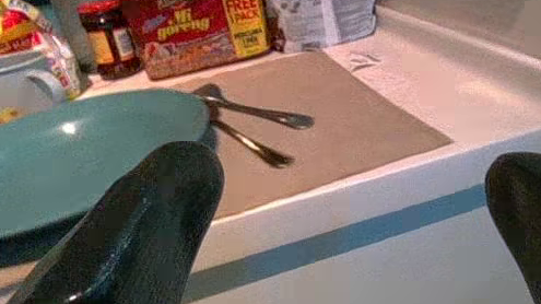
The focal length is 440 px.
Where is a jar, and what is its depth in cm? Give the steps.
Location: (102, 19)
Edges: (96, 1), (123, 76)
Apparent size = √((123 − 96)² + (76 − 1)²) = 80 px
Real size ≈ 10.7 cm
Distance = focal length × real size ÷ apparent size = 440 × 10.7 ÷ 80 = 58.9 cm
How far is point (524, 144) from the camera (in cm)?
34.1
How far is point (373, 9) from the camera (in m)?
0.629
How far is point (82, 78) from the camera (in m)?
0.655
